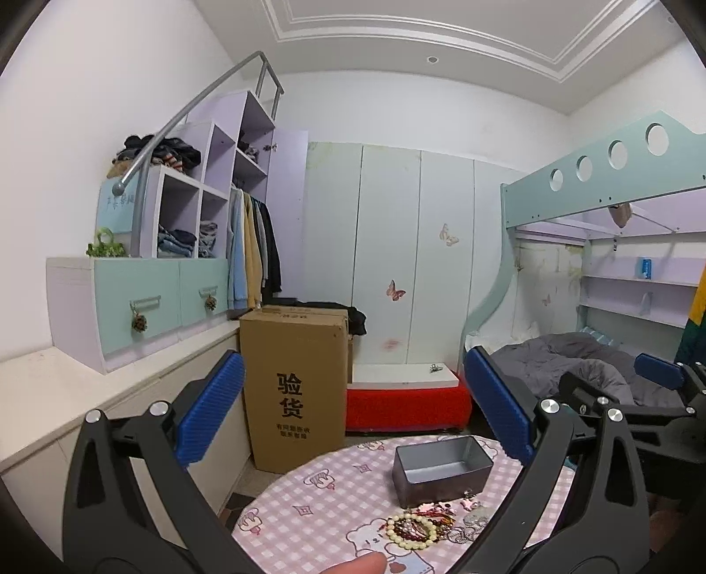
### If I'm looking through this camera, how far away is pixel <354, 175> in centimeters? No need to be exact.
I'd estimate 170 centimetres.

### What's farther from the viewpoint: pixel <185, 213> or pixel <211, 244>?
Pixel <211, 244> is deeper.

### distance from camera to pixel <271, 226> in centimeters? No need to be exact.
Estimated at 161 centimetres.

